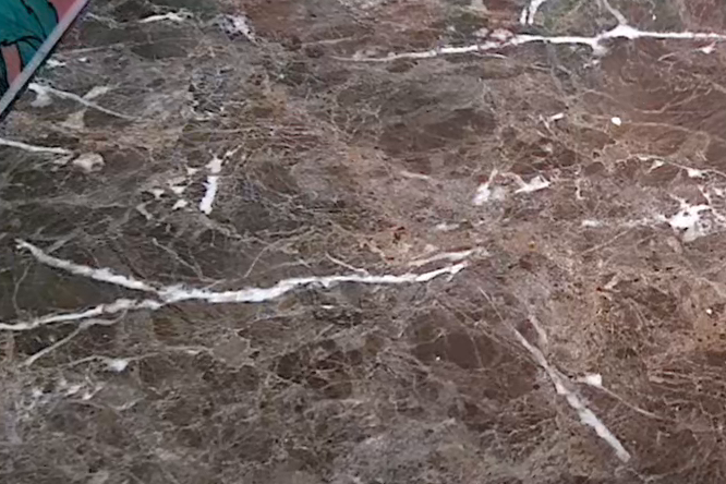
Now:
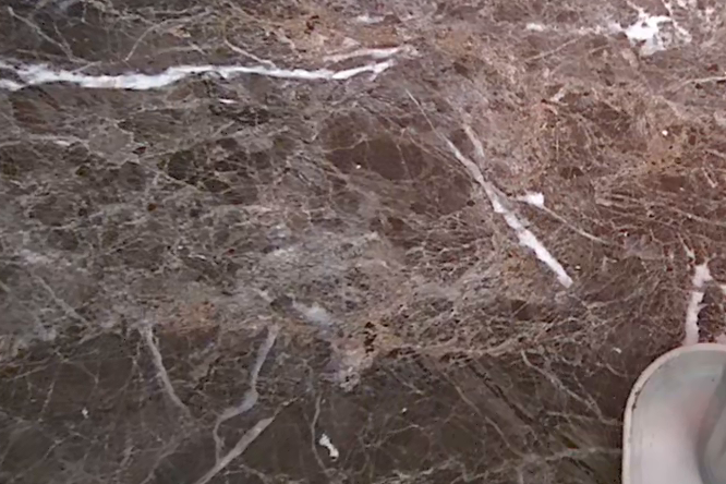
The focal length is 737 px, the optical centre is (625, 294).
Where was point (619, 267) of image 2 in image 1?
[672, 440]
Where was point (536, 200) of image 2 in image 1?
[595, 380]
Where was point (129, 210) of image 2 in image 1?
[244, 409]
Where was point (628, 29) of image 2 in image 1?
[671, 219]
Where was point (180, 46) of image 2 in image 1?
[289, 261]
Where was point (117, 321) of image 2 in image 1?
out of view
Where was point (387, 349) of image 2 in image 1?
out of view
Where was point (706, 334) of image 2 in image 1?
out of view
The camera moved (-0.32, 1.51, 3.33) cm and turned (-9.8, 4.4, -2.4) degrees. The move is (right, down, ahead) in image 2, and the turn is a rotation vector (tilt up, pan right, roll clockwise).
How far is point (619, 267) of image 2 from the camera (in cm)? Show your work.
Same point in image 1: (672, 440)
Lens distortion: small, but non-square pixels can throw off triangulation
Estimated depth ≈ 31.5 cm
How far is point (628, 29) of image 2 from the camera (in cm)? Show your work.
Same point in image 1: (671, 219)
Lens distortion: small, but non-square pixels can throw off triangulation
Estimated depth ≈ 37.2 cm
